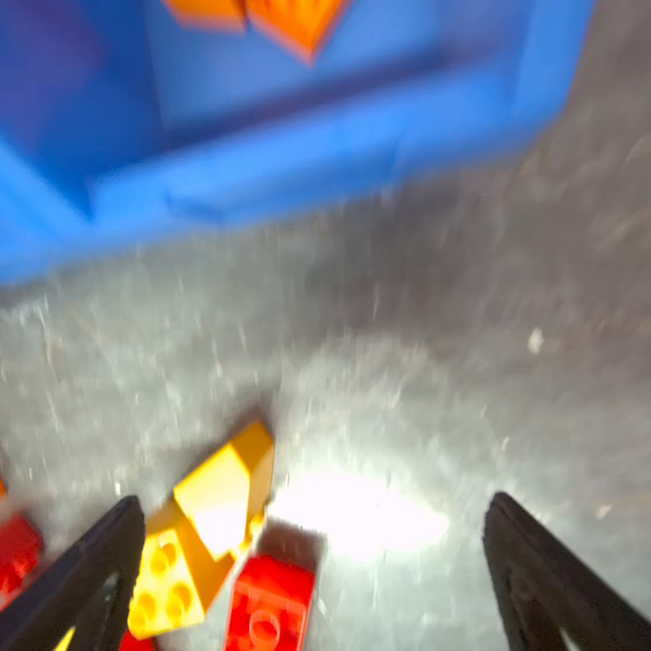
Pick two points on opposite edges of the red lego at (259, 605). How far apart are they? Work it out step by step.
Actual size ≈ 3.2 cm
Opposite edges: (231, 600), (307, 615)
Size in pixels = sqrt((307 - 231)^2 + (615 - 600)^2) = 77 px
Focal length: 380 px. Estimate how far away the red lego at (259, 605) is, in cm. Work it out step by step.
Distance from the camera = focal length * actual size / size in pixels = 380 * 3.2 / 77 = 15.8 cm
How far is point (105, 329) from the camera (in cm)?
18.9
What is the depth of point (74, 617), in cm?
6.9
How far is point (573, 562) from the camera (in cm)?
6.9
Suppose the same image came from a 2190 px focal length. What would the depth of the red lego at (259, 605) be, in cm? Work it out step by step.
Distance from the camera = focal length * actual size / size in pixels = 2190 * 3.2 / 77 = 91.0 cm
